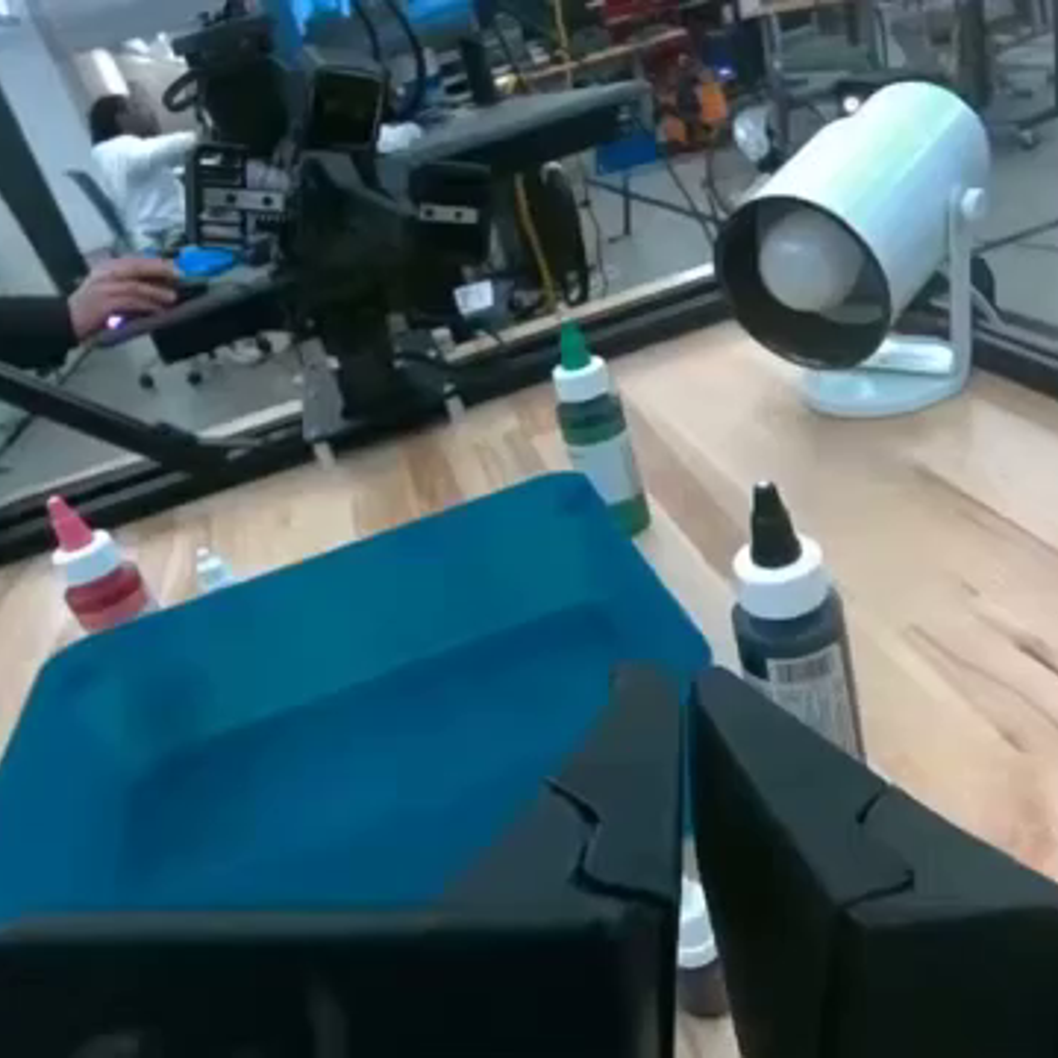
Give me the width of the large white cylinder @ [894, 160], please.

~9.7 cm

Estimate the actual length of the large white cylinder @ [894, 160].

~18.0 cm

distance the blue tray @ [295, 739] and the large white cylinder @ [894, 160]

~43.0 cm

